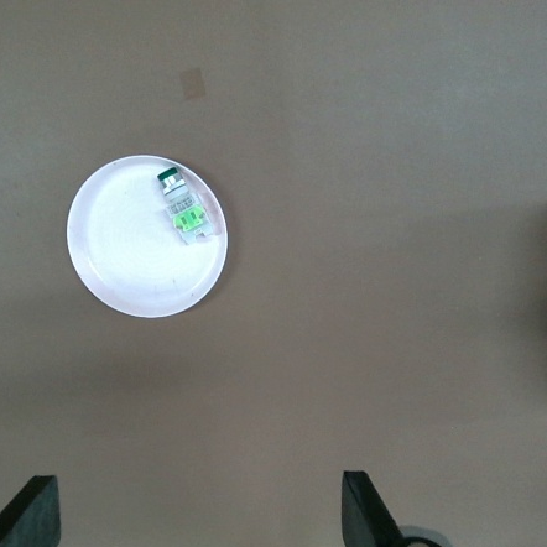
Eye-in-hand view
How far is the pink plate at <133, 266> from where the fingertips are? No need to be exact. 43 cm
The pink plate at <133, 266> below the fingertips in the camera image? no
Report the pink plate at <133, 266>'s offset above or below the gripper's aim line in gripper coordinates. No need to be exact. up by 7 cm
